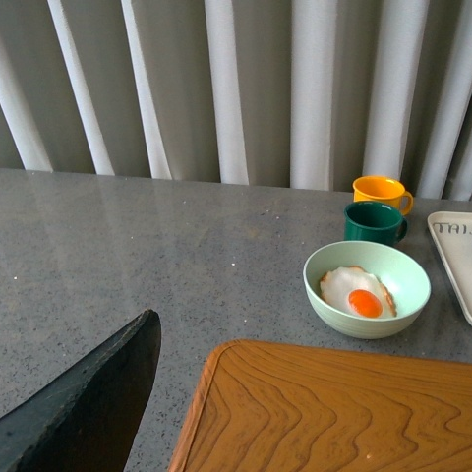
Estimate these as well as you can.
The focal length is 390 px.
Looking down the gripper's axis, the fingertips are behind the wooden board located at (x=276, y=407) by 13.2 cm.
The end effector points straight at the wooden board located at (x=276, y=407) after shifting 1.1 cm left and 20.9 cm down.
